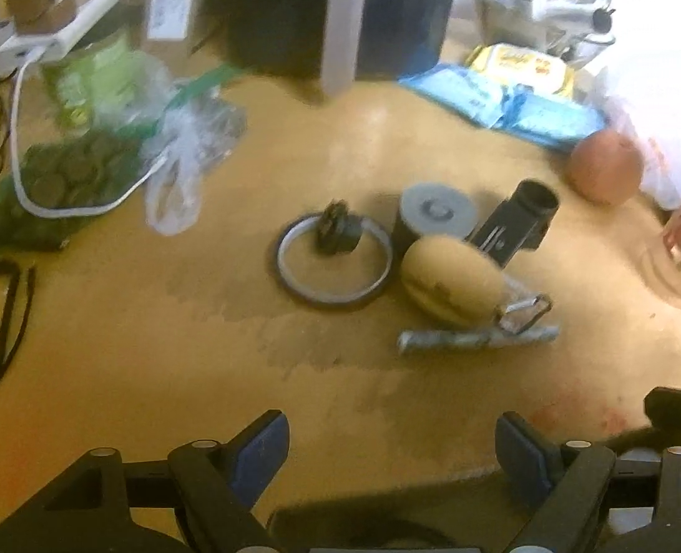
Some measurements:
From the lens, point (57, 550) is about 0.054 m away.
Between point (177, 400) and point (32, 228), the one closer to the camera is point (177, 400).
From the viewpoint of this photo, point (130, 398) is 0.268 m away.
